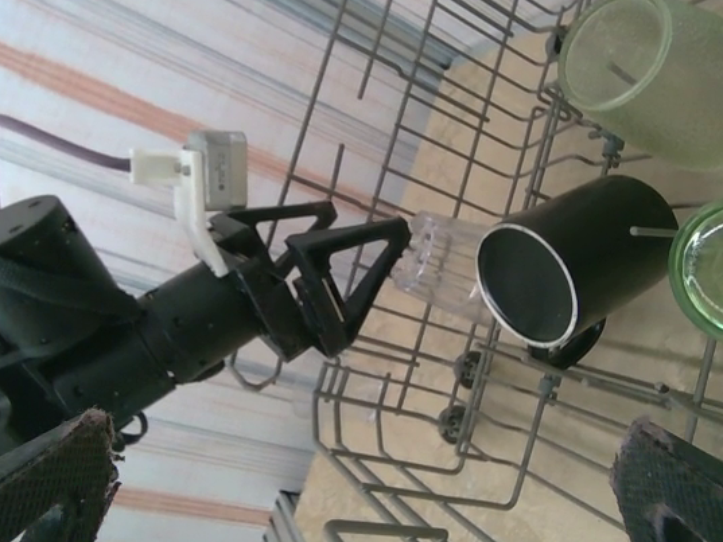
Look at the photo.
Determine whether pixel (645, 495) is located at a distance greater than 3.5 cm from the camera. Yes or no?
Yes

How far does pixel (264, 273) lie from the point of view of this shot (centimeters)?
27.5 cm

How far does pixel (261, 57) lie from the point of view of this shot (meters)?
0.760 m

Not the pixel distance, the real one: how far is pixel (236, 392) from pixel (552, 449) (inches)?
20.8 in

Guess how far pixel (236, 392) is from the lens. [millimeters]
808 mm

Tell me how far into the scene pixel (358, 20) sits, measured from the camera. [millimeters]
784 mm

